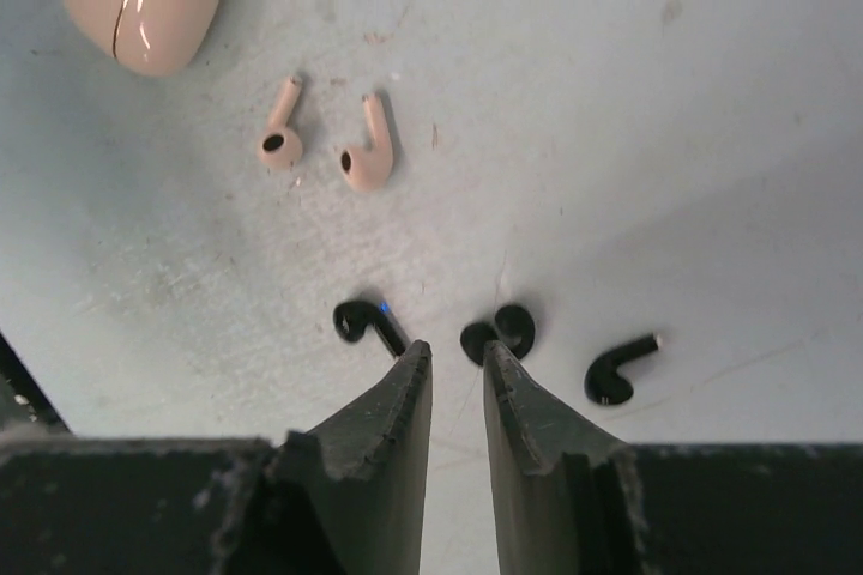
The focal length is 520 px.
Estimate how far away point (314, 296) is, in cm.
20.2
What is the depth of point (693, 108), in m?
0.150
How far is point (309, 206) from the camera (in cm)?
18.9
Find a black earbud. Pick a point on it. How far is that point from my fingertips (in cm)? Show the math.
Where the fingertips would meet: at (454, 350), depth ≈ 14.9 cm
Black earbud: at (607, 386), depth ≈ 17.7 cm
Forward = object depth − fingertip depth = 17.7 − 14.9 = 2.8 cm
Right of the fingertips ≈ 5.2 cm
Down from the fingertips ≈ 1.6 cm
Distance = √(forward² + right² + down²) = √(2.8² + 5.2² + 1.6²) = 6.1 cm
